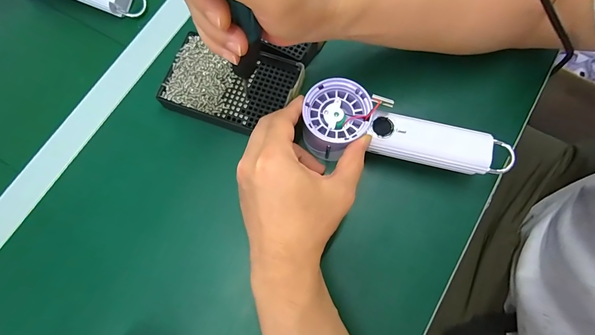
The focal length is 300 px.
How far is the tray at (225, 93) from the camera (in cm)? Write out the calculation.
Opposite edges: (175, 56), (295, 96)
True size ~ 13.6 cm
Apparent size = sqrt((295 - 175)**2 + (96 - 56)**2) = 126 px
Distance from the camera = focal length * true size / apparent size = 300 * 13.6 / 126 = 32.4 cm
